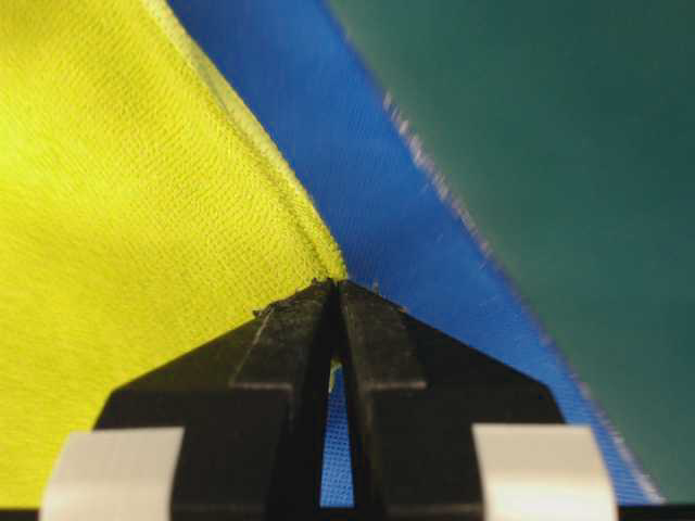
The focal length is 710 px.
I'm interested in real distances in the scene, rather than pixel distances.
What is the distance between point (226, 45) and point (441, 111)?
8.0 centimetres

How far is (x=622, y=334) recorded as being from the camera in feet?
0.766

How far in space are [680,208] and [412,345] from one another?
17.2 centimetres

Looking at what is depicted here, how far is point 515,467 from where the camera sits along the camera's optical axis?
3.03 inches

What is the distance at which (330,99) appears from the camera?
9.73 inches

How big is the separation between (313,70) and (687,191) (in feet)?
0.444

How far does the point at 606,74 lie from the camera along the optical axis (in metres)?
0.248

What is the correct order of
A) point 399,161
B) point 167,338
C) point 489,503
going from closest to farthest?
point 489,503, point 167,338, point 399,161

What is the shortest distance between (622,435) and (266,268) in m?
0.127

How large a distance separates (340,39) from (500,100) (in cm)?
6.1

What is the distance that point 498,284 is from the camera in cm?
23.4

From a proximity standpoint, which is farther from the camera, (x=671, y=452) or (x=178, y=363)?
(x=671, y=452)

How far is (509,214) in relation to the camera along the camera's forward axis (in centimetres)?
24.1

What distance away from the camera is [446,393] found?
8.6cm

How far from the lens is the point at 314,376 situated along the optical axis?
0.118 m

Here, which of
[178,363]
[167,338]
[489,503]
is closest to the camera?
[489,503]

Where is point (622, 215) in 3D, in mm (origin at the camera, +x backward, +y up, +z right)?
(-241, 19, 96)

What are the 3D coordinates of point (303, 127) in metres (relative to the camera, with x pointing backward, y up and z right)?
(-0.243, 0.049, -0.014)

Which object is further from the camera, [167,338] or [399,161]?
[399,161]

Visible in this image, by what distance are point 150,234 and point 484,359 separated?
0.423 feet

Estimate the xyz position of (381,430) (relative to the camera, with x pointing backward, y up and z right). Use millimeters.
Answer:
(-80, -18, 4)

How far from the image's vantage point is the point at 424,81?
25.2 centimetres

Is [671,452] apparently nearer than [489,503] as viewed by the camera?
No
